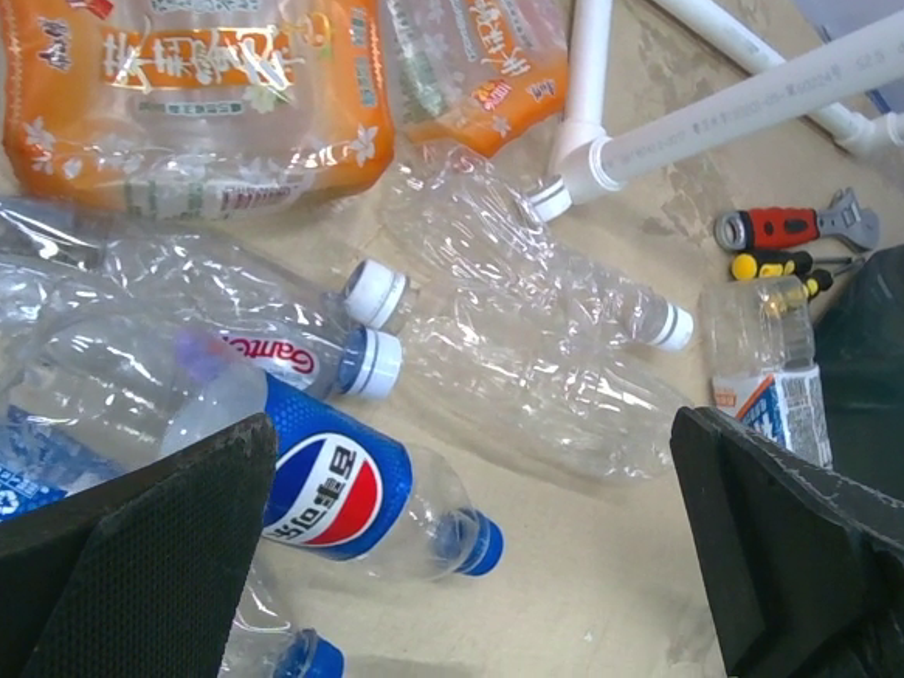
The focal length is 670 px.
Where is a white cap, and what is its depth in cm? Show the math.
Position in the image: (377, 286)
Endpoints: (358, 321), (386, 267)
Span in the image = √((386 - 358)² + (321 - 267)²) = 61 px
Actual span ≈ 2.9 cm
Distance = focal length × actual span / span in the image = 670 × 2.9 / 61 = 31.9 cm
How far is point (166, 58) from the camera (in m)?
0.256
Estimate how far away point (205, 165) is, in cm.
26.2
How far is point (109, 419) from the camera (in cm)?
20.4
